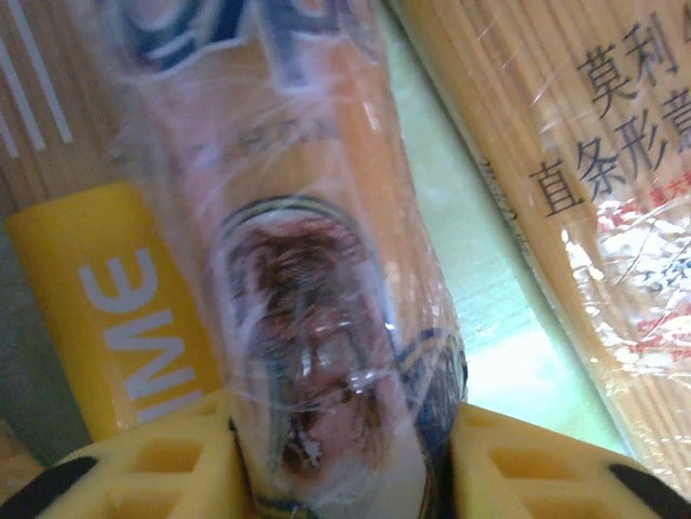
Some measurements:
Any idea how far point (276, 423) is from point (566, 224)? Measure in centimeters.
8.7
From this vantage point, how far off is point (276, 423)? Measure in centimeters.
6.7
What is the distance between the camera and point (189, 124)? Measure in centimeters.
6.5
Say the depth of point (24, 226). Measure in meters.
0.090
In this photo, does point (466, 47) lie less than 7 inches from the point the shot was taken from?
yes
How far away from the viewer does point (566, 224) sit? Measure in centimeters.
10.9
